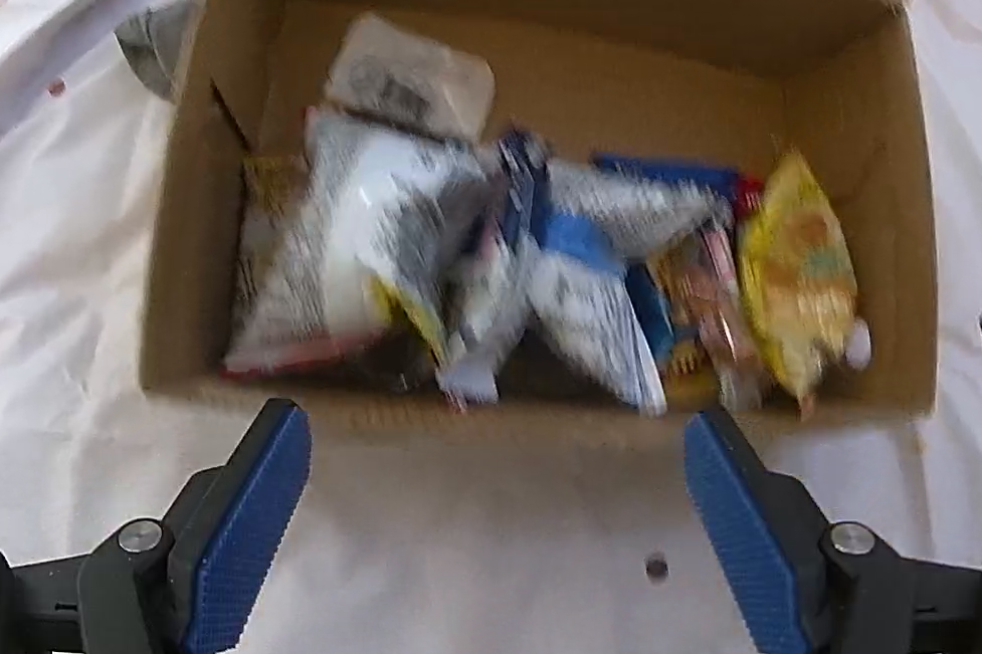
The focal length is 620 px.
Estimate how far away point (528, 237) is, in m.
0.205
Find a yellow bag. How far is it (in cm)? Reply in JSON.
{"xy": [797, 271], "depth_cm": 22.8}
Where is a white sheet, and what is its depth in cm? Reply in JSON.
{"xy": [440, 613], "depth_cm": 20.2}
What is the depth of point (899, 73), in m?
0.226
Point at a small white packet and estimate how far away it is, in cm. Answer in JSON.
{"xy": [410, 75], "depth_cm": 26.6}
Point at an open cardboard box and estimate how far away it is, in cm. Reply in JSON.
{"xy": [862, 245], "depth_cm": 25.0}
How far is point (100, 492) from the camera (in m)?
0.189
